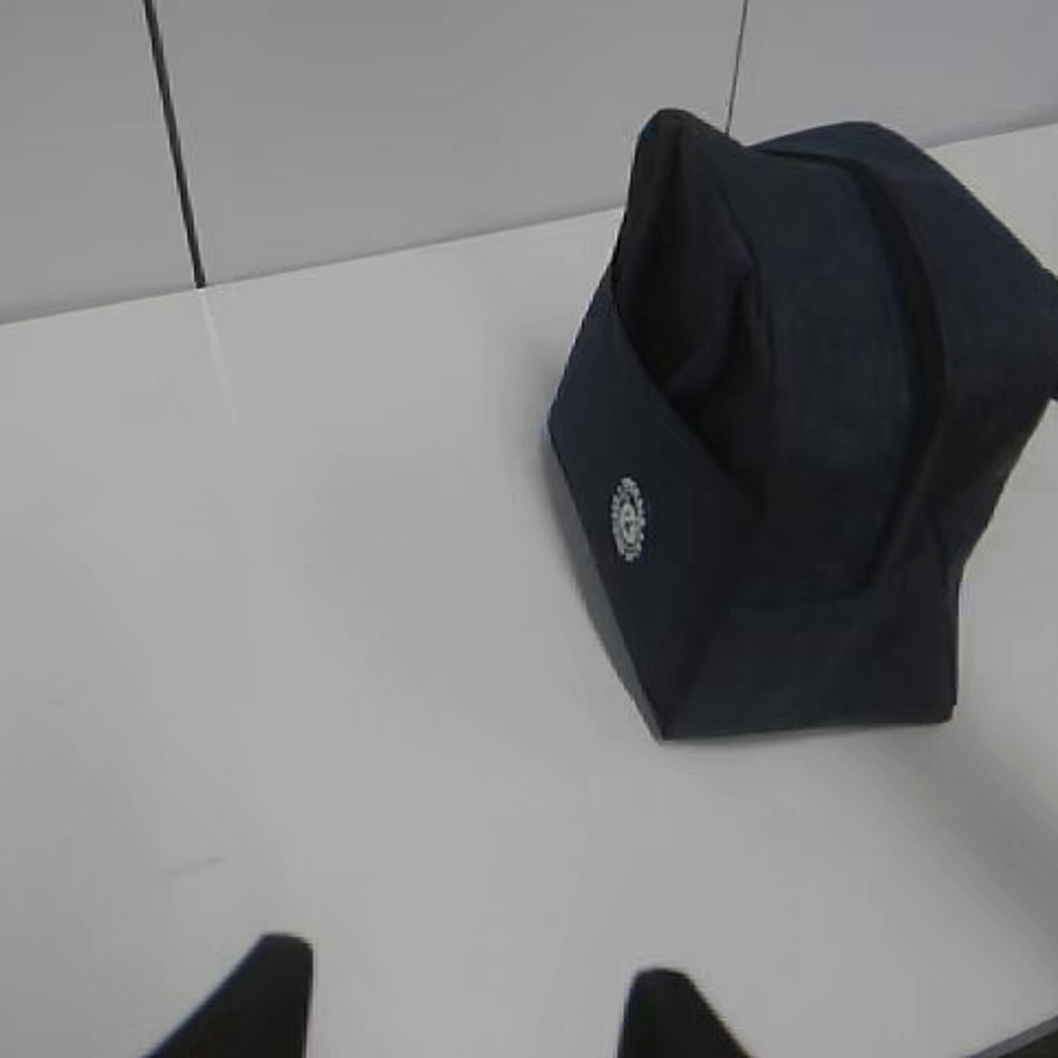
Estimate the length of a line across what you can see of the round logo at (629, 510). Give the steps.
Physical size ≈ 3.2 cm
Edge pixels: (629, 477), (629, 563)
Size in the image = 563 - 477 = 86 px
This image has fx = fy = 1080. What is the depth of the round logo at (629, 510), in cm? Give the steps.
Distance from the camera = focal length × physical size / size in the image = 1080 × 3.2 / 86 = 40.2 cm
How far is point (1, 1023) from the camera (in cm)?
33.2
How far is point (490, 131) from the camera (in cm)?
60.0
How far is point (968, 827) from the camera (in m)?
0.368
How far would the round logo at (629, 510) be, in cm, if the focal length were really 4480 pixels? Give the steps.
Distance from the camera = focal length × physical size / size in the image = 4480 × 3.2 / 86 = 166.7 cm
